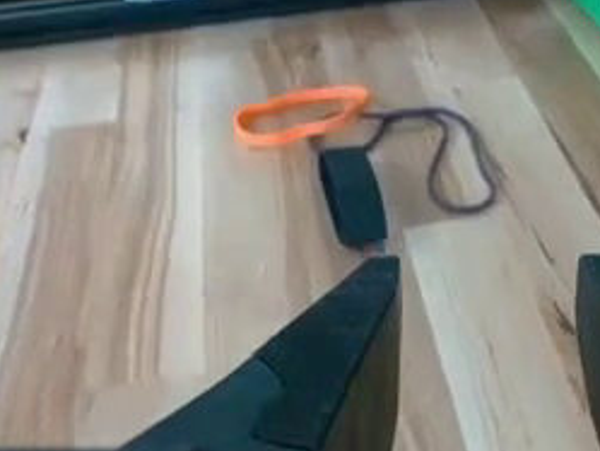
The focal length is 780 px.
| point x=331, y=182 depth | 352 mm |
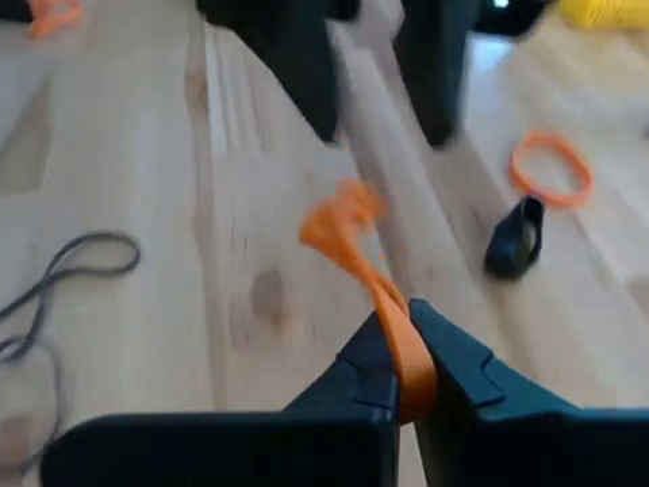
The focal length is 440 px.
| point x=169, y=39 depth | 357 mm |
